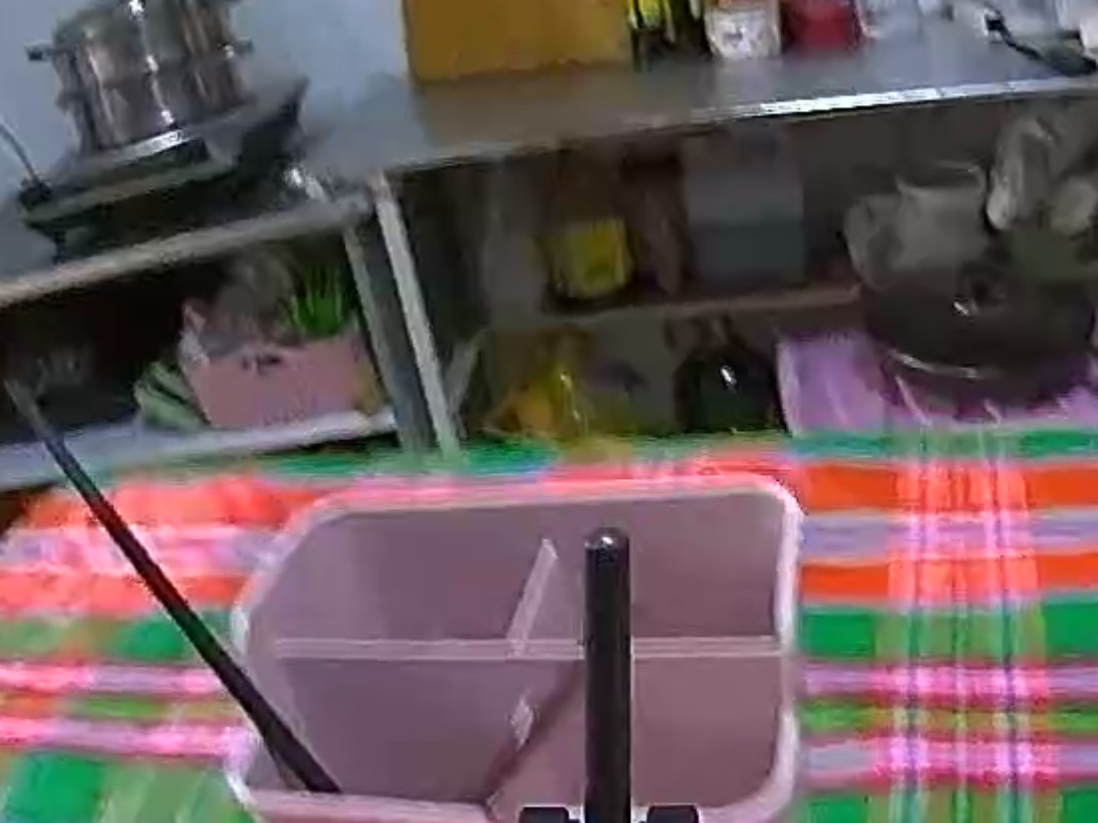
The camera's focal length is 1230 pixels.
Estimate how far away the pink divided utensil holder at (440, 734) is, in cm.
33.6
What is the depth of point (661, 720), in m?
0.324
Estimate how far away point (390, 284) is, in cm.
138.2
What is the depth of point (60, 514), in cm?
74.0
